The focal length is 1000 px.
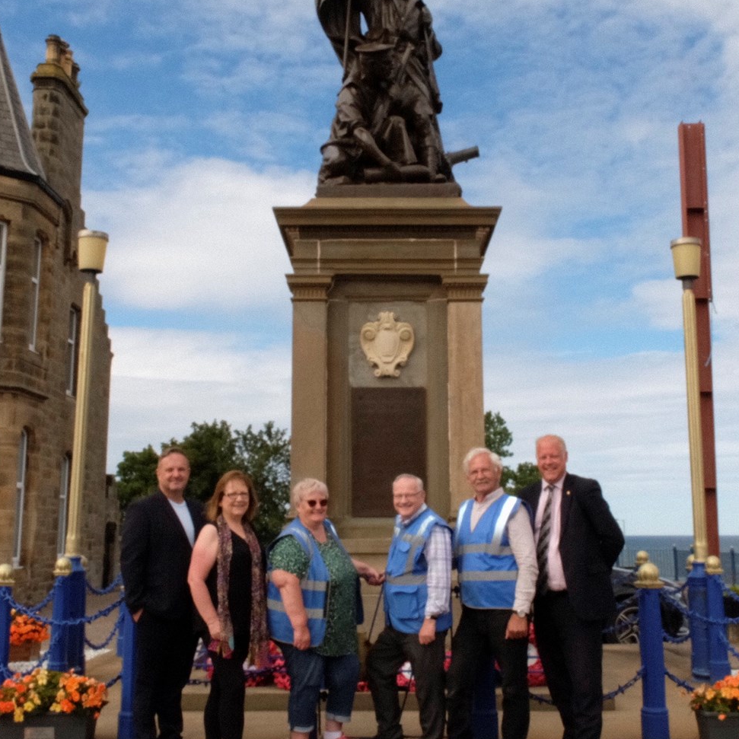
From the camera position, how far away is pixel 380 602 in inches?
348

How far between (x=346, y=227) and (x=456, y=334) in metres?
1.49

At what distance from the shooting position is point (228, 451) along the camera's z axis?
1354 inches

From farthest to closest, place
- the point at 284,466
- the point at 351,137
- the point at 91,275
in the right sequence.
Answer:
1. the point at 284,466
2. the point at 351,137
3. the point at 91,275

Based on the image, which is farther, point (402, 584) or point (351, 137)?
point (351, 137)

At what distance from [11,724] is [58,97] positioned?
64.8 ft

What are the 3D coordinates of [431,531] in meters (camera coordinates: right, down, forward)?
(0.39, 1.00, 6.18)

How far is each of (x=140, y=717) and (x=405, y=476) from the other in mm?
2166

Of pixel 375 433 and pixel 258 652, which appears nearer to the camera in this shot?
pixel 258 652

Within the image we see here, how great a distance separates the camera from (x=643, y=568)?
673 centimetres

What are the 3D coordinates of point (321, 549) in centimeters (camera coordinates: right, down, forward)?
(-30, 111, 623)

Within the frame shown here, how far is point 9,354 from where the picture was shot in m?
19.5

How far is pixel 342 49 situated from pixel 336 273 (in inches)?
118

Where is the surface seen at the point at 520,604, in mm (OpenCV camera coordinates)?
(894, 1394, 5952)

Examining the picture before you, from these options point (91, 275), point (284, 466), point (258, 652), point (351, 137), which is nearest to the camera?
point (258, 652)

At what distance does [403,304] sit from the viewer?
9491 mm

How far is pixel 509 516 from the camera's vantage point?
20.2 ft

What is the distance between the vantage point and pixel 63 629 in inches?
293

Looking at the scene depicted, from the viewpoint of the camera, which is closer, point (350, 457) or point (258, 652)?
point (258, 652)

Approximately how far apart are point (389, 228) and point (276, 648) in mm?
3978

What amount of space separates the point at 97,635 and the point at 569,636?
1122 centimetres

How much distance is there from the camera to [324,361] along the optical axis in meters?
9.23

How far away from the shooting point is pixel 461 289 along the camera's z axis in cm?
937
